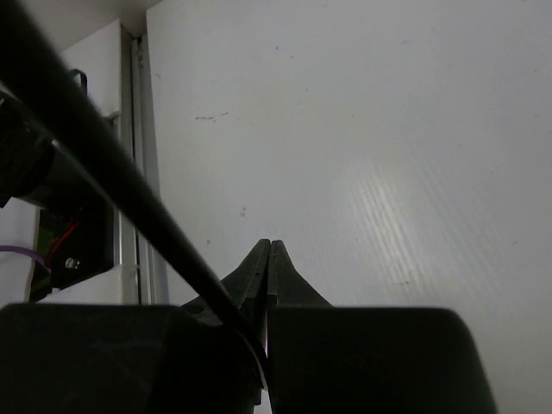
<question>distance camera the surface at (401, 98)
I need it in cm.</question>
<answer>~28.3 centimeters</answer>
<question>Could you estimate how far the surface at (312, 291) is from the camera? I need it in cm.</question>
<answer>~8.9 centimeters</answer>
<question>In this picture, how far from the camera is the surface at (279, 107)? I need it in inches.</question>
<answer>~12.9 inches</answer>
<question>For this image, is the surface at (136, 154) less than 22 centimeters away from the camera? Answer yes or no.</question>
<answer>No</answer>
